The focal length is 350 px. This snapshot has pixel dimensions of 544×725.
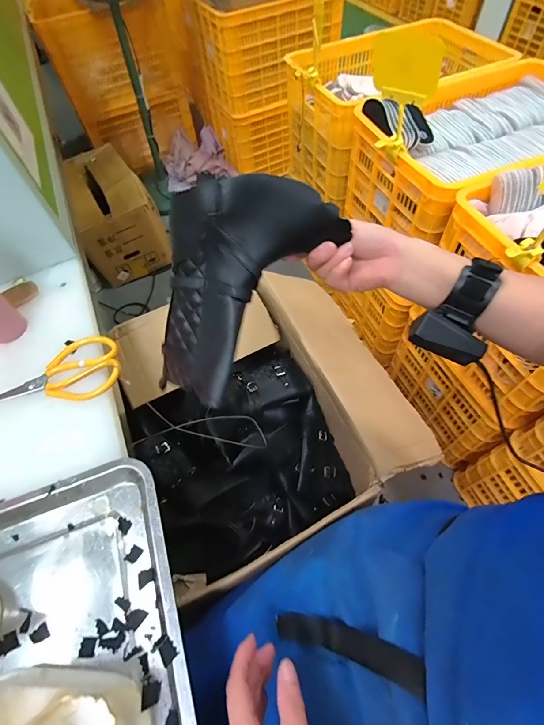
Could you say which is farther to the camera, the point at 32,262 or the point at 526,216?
the point at 526,216

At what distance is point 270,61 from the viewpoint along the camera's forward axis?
1574 millimetres

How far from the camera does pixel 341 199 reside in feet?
3.81

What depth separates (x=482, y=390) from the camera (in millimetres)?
855

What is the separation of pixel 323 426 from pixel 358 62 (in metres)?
1.28

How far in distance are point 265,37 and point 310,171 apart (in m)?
0.76

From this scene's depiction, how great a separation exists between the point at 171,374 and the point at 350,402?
30.5 centimetres

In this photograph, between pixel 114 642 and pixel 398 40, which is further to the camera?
pixel 398 40

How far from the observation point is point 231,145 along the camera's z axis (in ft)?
6.25

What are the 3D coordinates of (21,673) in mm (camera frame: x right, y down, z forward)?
(-222, 276, 311)

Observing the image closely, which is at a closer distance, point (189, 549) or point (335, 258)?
point (335, 258)

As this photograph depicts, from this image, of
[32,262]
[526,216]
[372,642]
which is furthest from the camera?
[526,216]

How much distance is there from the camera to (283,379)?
0.70 m

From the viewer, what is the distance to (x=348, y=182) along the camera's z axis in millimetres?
1101

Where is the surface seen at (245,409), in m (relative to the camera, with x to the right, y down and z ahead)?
(-0.051, 0.090, 0.668)

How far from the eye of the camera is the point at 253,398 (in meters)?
0.67

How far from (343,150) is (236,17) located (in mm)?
949

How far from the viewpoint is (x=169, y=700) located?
1.027 feet

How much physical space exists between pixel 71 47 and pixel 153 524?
7.287ft

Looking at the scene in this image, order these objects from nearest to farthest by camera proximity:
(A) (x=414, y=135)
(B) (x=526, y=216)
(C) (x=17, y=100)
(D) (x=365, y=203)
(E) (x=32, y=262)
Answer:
(E) (x=32, y=262), (B) (x=526, y=216), (A) (x=414, y=135), (D) (x=365, y=203), (C) (x=17, y=100)

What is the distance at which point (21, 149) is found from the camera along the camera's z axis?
566 mm

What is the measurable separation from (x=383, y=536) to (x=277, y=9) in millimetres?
1980

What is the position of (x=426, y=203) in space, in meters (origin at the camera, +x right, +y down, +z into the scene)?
(0.347, -0.357, 0.788)
